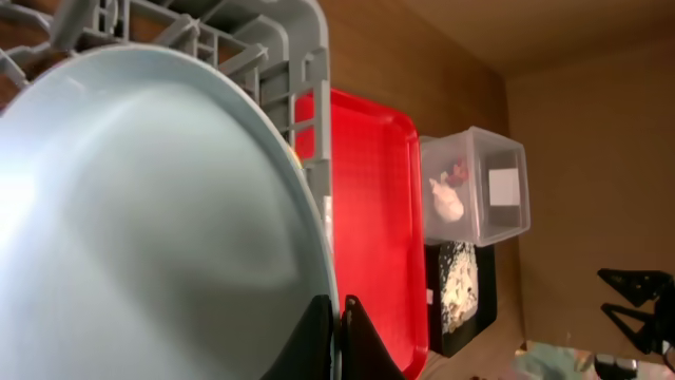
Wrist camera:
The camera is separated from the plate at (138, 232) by 12.4 centimetres.
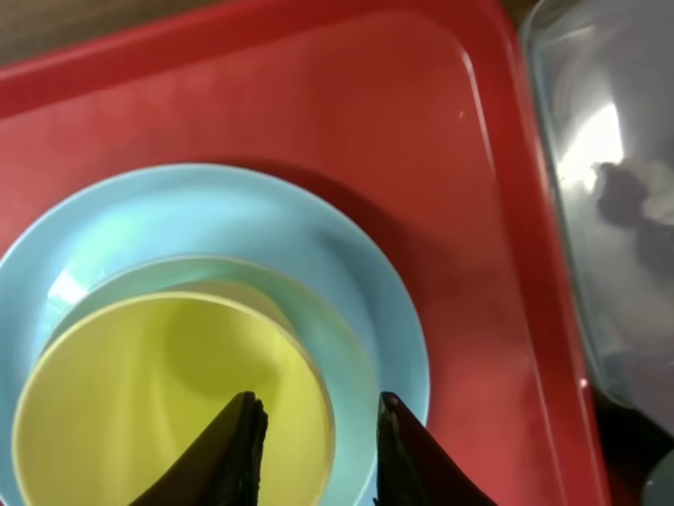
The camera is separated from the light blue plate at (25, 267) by 18.1 centimetres.
